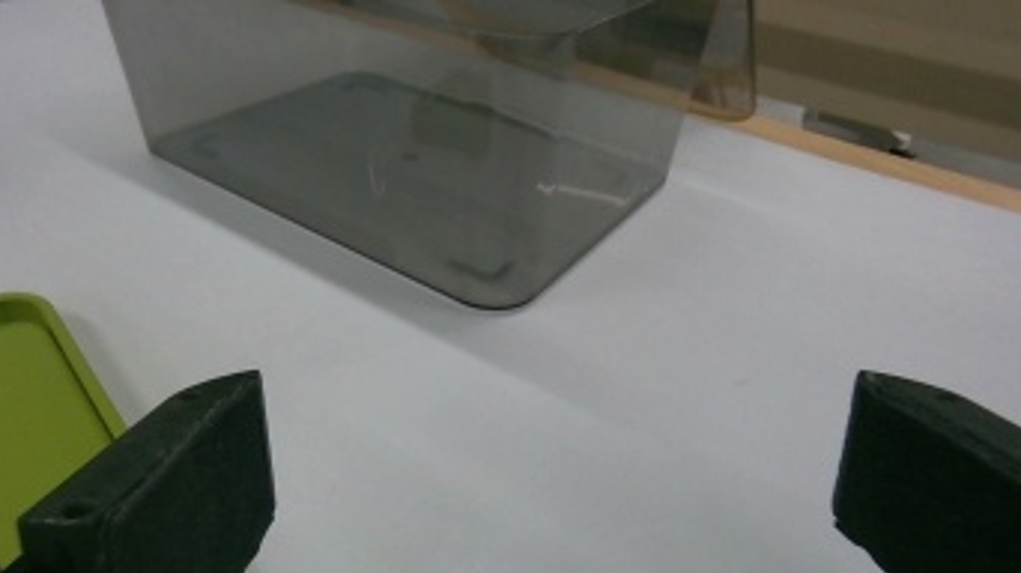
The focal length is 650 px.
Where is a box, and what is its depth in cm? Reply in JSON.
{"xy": [449, 126], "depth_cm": 20.2}
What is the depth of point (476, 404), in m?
0.207
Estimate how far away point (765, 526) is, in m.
0.179
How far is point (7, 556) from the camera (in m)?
0.153
